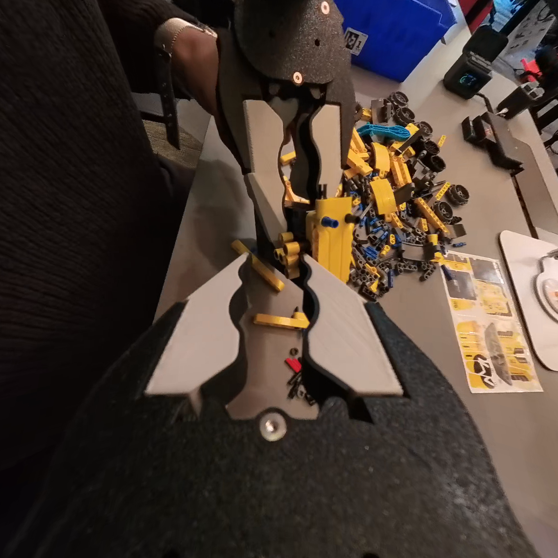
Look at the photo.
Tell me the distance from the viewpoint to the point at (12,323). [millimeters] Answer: 115
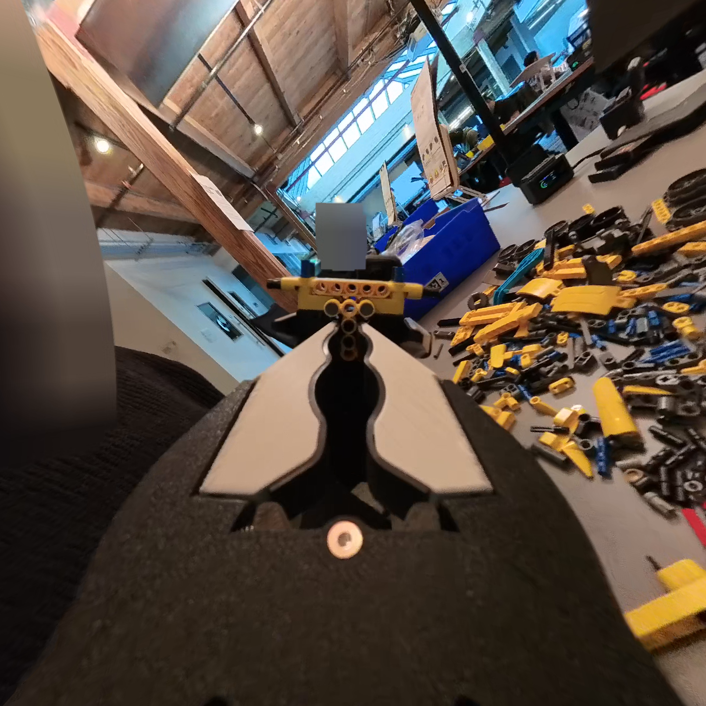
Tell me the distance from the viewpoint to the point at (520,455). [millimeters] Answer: 72
